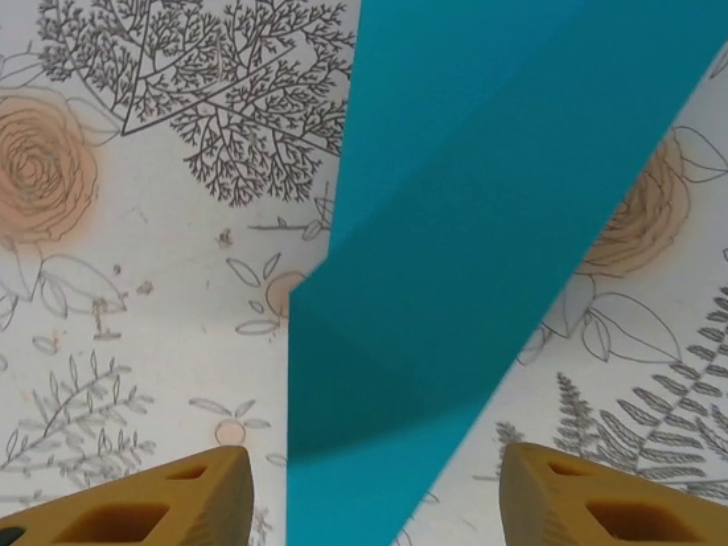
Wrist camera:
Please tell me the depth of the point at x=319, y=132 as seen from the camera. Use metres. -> 0.129 meters
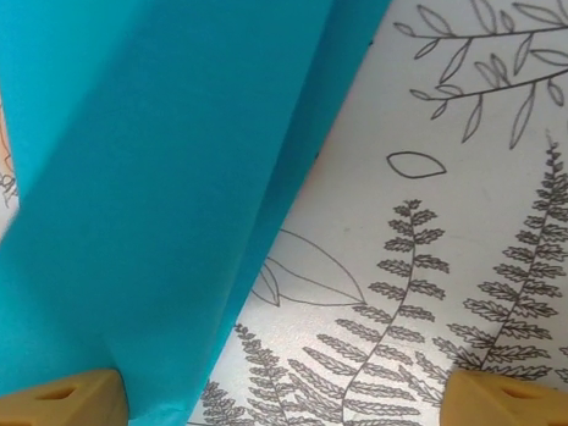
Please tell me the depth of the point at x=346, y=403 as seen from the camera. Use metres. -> 0.100 meters
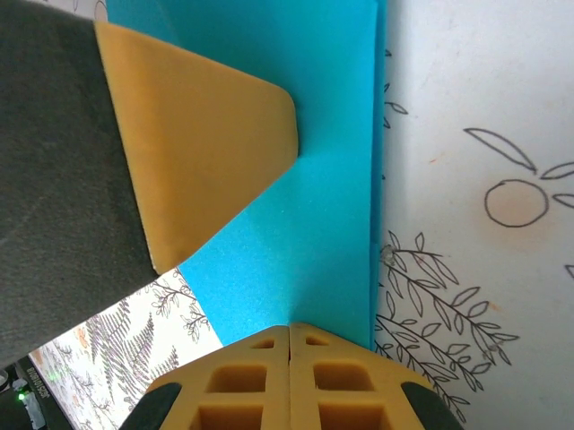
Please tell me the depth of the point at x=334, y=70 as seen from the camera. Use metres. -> 0.067 meters
